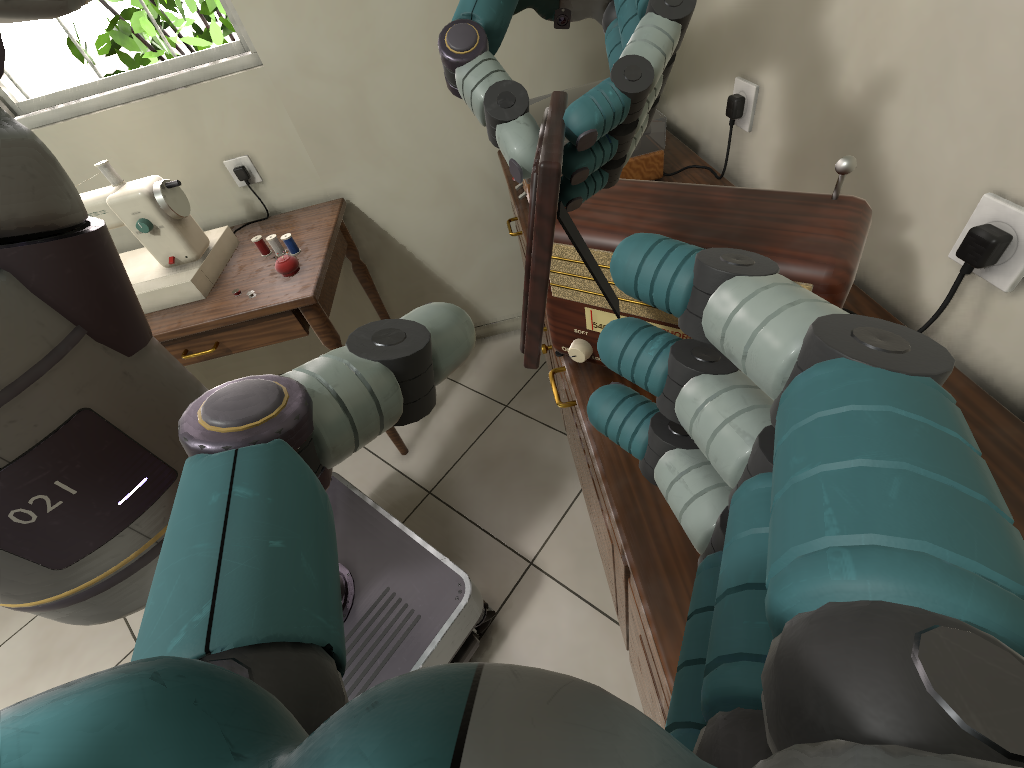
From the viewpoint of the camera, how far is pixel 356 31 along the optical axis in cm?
123.9

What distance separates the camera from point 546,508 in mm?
1428

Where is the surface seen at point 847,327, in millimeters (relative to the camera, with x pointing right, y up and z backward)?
(81, 14, -107)

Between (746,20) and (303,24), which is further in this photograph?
(303,24)

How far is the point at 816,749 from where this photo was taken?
4.6cm

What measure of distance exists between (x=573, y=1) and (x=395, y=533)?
3.680 feet

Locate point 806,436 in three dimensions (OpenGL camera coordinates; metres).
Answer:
(0.056, -0.010, -0.084)

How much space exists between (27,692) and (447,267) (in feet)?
6.28

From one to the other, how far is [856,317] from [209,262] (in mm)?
1531

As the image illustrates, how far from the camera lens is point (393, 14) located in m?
1.22

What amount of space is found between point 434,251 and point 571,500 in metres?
1.07

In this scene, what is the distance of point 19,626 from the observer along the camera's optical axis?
4.962 ft

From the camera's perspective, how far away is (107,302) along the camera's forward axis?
0.50 meters

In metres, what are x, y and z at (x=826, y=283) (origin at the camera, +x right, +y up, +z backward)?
(0.295, 0.094, -0.417)

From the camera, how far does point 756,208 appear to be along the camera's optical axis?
491 mm

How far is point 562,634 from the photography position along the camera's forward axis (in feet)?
3.86

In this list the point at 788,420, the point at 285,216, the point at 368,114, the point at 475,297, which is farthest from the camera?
the point at 475,297

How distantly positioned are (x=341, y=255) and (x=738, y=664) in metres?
1.61

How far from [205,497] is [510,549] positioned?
4.430 feet

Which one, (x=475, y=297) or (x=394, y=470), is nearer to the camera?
(x=394, y=470)

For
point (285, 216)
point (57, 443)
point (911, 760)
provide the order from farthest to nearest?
point (285, 216)
point (57, 443)
point (911, 760)

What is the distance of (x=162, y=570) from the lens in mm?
91

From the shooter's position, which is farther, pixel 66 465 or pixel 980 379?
pixel 980 379
